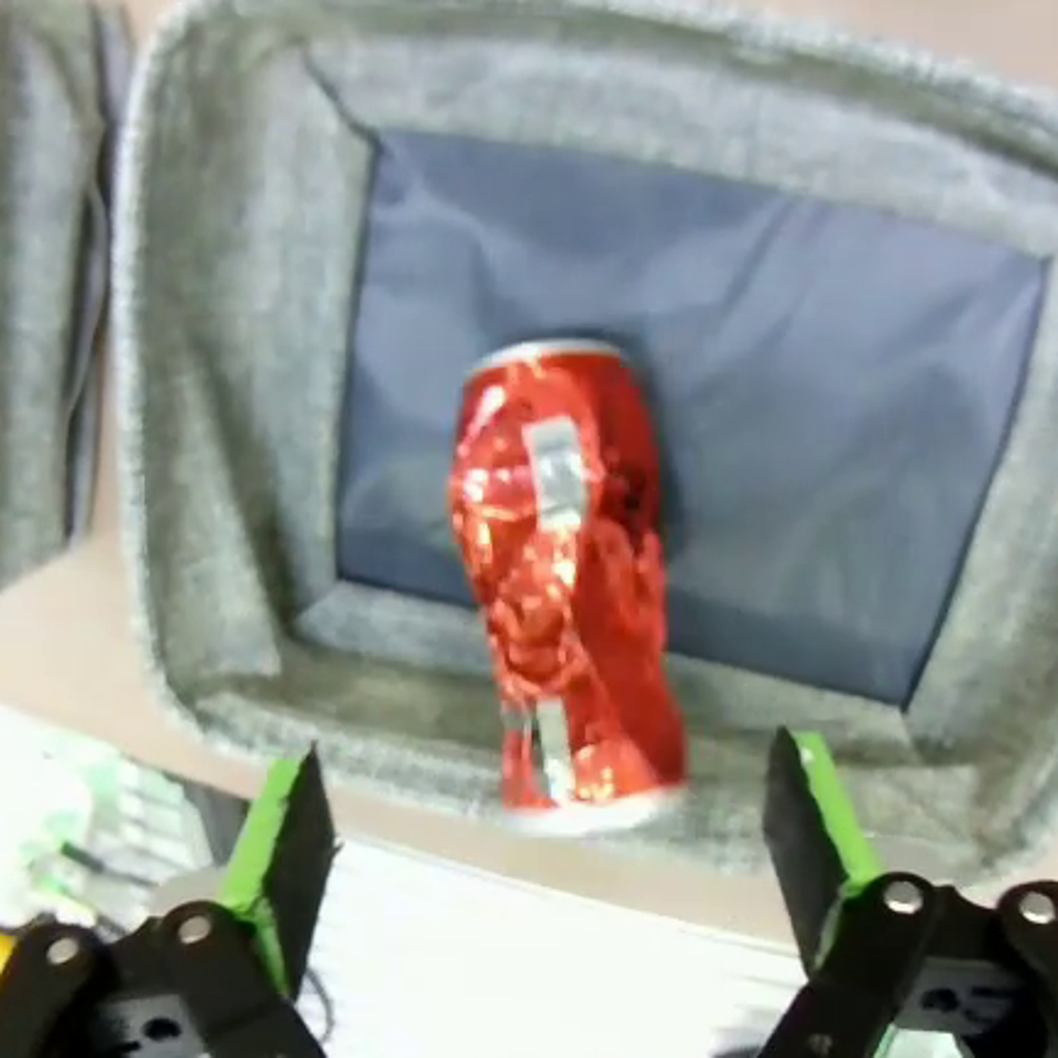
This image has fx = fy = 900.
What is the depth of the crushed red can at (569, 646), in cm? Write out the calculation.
Physical size ≈ 12.5 cm
Edges: (540, 343), (587, 830)
Apparent size = √((587 - 540)² + (830 - 343)²) = 489 px
Distance = focal length × physical size / apparent size = 900 × 12.5 / 489 = 23.0 cm
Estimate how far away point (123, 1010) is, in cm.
8.9
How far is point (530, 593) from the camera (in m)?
0.223
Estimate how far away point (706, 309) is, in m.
0.258
